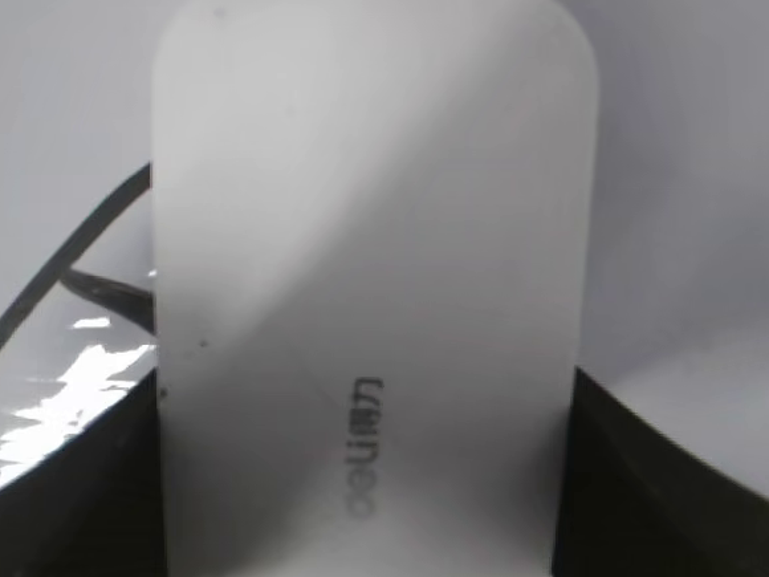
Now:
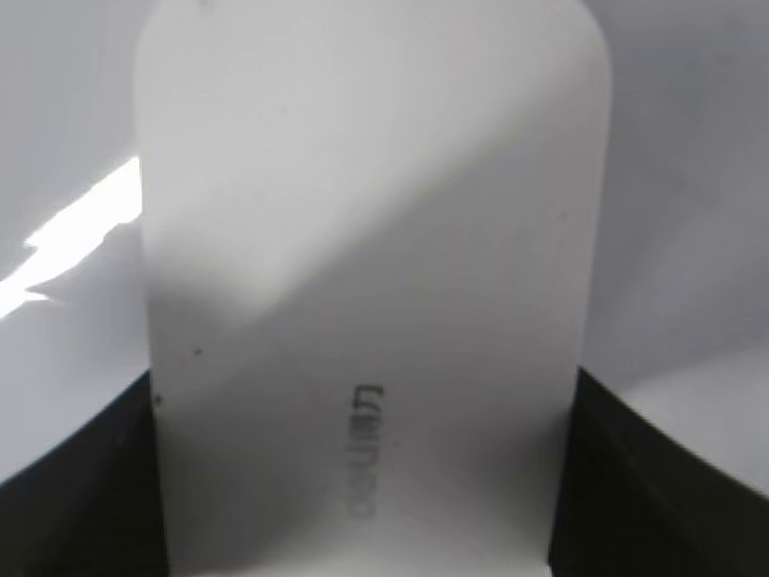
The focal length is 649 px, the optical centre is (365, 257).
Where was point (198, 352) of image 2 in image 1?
moved
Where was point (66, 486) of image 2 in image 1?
on the gripper
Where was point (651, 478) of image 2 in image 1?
on the gripper
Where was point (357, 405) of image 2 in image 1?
moved
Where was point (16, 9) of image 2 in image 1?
out of view
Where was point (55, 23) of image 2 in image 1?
out of view
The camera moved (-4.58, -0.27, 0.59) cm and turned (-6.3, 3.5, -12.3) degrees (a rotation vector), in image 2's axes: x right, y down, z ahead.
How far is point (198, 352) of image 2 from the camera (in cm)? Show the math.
Same point in image 1: it moved, so can't triangulate
Estimated depth ≈ 8.9 cm
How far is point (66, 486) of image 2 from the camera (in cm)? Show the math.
Same point in image 1: it moves with the camera, so can't triangulate
Estimated depth ≈ 7.6 cm
